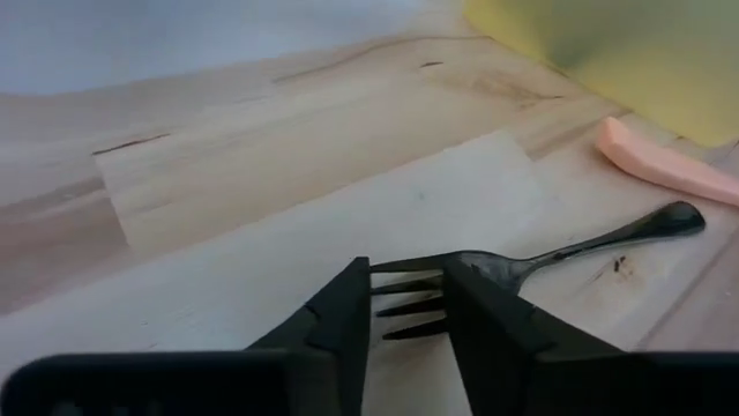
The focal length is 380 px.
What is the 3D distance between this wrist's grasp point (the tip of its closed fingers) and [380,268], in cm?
0.8

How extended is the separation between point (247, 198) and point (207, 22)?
0.230 feet

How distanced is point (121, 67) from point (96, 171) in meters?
0.037

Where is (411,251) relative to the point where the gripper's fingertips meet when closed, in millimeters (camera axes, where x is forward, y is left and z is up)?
(7, -2, 7)

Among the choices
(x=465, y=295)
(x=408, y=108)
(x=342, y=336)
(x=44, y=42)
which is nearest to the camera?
(x=342, y=336)

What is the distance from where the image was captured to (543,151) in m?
0.161

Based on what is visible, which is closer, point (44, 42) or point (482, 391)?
point (482, 391)

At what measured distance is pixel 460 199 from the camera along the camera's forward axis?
133 mm

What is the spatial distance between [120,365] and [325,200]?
0.080 meters

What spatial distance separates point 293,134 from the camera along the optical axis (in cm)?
11.9

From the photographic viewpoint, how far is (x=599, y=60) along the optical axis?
0.196m

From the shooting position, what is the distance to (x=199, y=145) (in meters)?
0.104

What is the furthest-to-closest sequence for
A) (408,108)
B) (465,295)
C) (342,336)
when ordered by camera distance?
(408,108), (465,295), (342,336)

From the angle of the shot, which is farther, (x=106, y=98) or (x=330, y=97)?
(x=330, y=97)

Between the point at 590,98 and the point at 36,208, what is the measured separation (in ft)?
0.720

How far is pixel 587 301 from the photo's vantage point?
0.120m

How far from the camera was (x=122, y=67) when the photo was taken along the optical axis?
0.109 metres

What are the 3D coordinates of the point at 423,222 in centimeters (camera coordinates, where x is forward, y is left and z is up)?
(12.4, -1.6, -0.4)

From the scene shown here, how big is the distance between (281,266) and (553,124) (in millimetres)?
143

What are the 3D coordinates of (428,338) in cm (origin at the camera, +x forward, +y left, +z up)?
(10.4, -1.6, -3.5)

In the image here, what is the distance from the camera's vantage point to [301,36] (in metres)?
0.142

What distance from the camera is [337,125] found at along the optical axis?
129mm

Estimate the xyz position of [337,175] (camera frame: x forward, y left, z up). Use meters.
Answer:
(0.120, 0.011, 0.012)

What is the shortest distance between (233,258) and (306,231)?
0.021 m

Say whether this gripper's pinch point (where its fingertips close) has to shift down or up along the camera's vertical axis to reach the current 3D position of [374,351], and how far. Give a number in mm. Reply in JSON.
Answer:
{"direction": "down", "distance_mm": 19}

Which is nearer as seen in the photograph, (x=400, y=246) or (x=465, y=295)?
(x=465, y=295)

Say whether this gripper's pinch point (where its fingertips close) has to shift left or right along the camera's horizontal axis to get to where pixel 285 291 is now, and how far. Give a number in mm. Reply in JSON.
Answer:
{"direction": "left", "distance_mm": 32}
